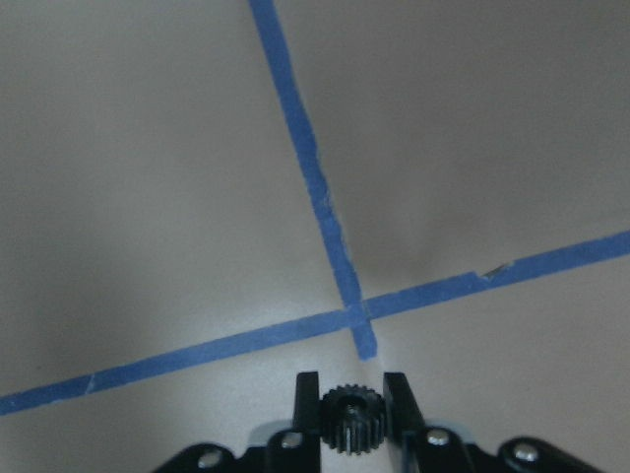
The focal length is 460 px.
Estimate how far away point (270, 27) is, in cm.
19.3
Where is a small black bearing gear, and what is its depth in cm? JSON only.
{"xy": [352, 409], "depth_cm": 13.4}
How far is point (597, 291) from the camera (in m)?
0.194
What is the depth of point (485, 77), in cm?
18.6
